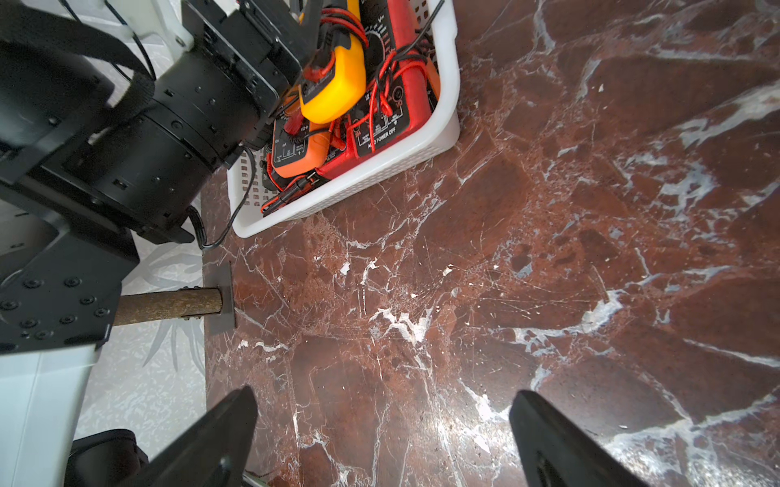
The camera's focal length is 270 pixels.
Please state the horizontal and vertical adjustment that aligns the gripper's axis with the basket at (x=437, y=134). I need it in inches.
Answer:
To line the gripper up with the basket at (x=437, y=134) in its own frame, it should move 1.5in to the right and 2.6in up.
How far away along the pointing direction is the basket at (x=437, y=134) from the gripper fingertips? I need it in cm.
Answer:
About 14.8cm along the axis.
